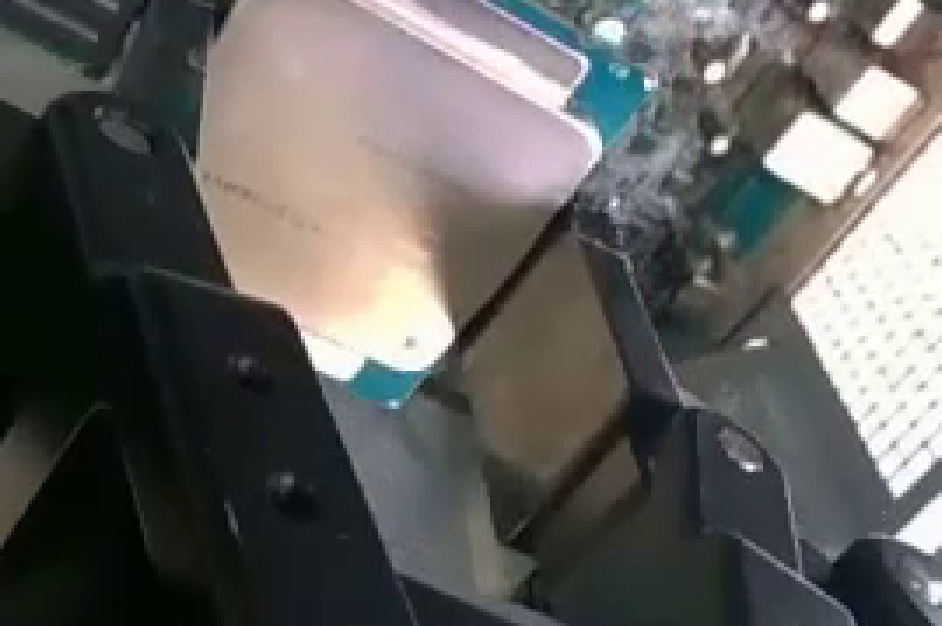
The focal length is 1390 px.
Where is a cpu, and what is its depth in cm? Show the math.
Location: (390, 166)
Endpoints: (213, 42), (525, 250)
Size in the image = sqrt((525 - 213)**2 + (250 - 42)**2) = 375 px
Real size ~ 3.9 cm
Distance = focal length * real size / size in the image = 1390 * 3.9 / 375 = 14.5 cm
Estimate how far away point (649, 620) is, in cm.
10.0
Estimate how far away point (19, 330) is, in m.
0.101
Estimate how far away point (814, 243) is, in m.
0.354
